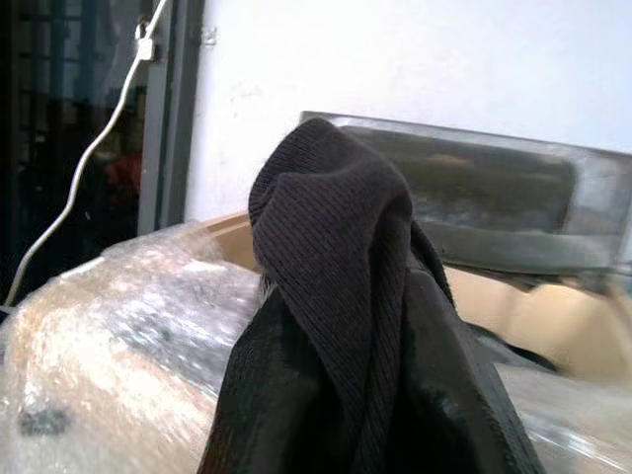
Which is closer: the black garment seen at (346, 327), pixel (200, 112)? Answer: the black garment seen at (346, 327)
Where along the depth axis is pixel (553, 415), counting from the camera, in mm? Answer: Maybe 232 millimetres.
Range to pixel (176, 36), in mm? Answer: About 771 millimetres from the camera.
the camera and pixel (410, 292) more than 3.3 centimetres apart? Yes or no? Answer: yes
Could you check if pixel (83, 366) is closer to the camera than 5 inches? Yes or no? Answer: no
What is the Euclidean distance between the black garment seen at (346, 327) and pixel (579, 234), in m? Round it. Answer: Around 0.51 metres.
